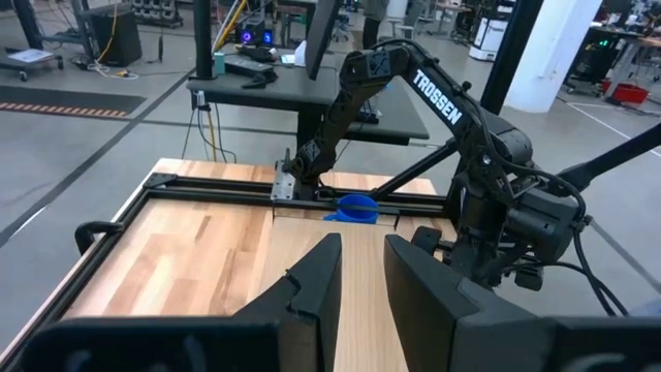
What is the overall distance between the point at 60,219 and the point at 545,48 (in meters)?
4.542

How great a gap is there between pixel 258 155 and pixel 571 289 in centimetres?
228.6

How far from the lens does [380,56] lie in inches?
20.64

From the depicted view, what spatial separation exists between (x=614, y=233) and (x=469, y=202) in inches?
106.19

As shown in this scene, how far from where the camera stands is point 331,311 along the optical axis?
0.069 metres

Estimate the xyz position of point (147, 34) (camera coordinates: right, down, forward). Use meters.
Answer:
(-2.895, -2.408, 5.150)

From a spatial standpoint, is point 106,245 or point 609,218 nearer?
point 106,245

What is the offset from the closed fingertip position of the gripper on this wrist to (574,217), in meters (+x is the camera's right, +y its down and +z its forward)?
(0.290, 0.016, 0.303)

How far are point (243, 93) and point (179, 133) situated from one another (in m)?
2.223

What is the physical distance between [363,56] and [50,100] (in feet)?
13.413

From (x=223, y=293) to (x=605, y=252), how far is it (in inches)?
100.47

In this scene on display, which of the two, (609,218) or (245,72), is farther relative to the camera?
(609,218)

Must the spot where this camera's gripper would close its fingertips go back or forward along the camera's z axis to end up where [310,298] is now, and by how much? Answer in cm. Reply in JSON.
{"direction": "back", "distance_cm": 4.5}

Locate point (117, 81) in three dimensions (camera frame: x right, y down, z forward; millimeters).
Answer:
(-2609, -1309, 3999)

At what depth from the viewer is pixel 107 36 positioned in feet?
13.344

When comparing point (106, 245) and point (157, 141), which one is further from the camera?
point (157, 141)

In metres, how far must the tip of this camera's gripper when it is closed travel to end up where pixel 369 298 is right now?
0.378

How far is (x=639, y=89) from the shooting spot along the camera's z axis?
14.572 feet

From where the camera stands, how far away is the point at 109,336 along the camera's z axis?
0.035m

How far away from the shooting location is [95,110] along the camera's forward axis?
3.278m

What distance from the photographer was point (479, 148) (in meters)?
0.439

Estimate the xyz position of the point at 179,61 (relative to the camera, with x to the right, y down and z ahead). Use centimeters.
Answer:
(-219.3, -182.0, 472.5)

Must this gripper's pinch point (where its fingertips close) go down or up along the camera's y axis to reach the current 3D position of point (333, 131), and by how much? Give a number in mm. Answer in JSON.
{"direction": "up", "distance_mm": 133}

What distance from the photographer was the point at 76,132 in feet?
9.450

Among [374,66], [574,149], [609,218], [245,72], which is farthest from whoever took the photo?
[574,149]

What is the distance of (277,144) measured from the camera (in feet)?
9.497

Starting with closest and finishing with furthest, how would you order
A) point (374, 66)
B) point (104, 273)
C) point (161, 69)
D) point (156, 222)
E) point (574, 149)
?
point (374, 66), point (104, 273), point (156, 222), point (574, 149), point (161, 69)
